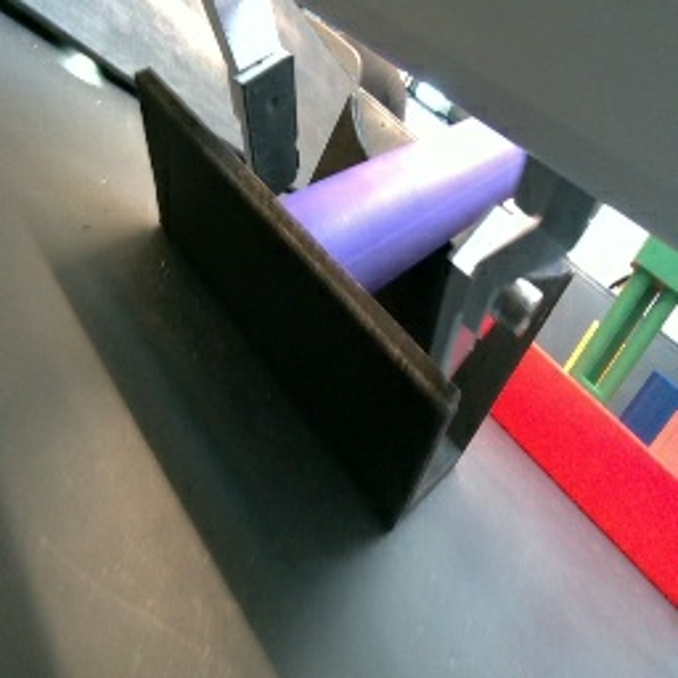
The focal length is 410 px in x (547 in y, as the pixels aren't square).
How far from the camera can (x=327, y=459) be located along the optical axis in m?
0.115

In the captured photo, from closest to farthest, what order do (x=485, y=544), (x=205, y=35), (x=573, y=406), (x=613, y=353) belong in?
(x=485, y=544) < (x=573, y=406) < (x=613, y=353) < (x=205, y=35)

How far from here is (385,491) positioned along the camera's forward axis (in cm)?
10.5

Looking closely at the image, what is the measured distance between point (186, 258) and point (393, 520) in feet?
0.318

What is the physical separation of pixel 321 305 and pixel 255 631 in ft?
0.167

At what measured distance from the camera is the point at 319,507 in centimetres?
9.8

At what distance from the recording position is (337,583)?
84 millimetres

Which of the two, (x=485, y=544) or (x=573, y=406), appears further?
(x=573, y=406)

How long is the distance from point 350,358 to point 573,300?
1.805ft

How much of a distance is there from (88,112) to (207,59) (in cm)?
19.0

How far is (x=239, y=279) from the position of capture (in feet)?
0.397

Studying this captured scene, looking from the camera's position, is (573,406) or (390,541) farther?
(573,406)

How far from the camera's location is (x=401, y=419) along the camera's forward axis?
0.290 ft

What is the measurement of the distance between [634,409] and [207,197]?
0.454 meters

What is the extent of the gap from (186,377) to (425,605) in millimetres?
70

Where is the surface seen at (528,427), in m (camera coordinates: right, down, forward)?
(0.142, 0.048, 0.297)

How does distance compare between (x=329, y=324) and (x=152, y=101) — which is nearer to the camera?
(x=329, y=324)

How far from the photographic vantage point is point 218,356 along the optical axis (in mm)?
118

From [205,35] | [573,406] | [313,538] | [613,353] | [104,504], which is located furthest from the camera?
[205,35]

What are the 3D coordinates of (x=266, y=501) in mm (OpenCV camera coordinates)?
(-14, 26, 88)

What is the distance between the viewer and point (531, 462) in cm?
28.6

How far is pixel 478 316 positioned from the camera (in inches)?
4.04

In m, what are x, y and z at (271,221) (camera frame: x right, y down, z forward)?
(-0.014, -0.021, 0.099)
